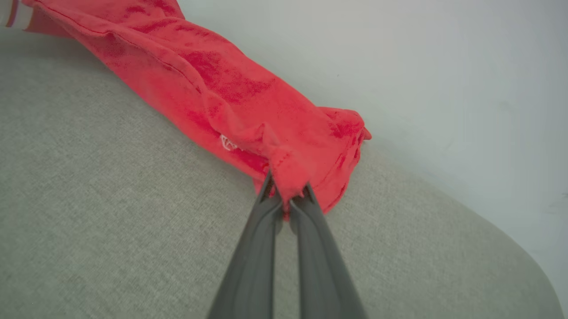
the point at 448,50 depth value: 11.6 in
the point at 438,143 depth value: 15.2 in
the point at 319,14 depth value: 13.8 in
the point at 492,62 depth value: 10.9 in
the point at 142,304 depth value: 5.3 in
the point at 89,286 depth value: 5.2 in
